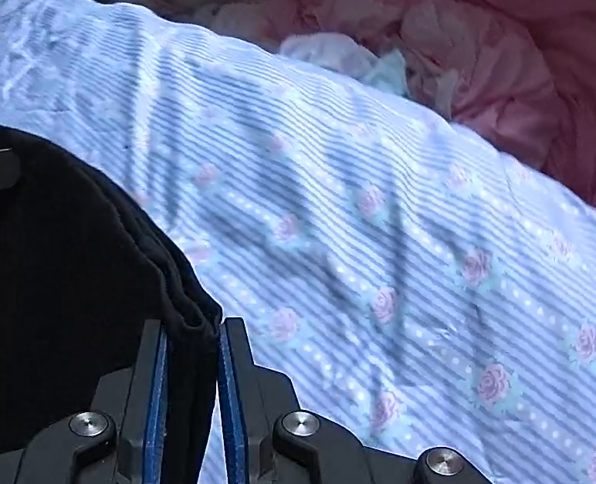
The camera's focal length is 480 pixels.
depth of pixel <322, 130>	14.2 inches
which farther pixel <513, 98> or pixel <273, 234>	pixel <513, 98>
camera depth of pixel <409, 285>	11.2 inches
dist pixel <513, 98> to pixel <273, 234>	21.7 inches
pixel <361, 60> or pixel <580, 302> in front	pixel <580, 302>
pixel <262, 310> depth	11.7 inches
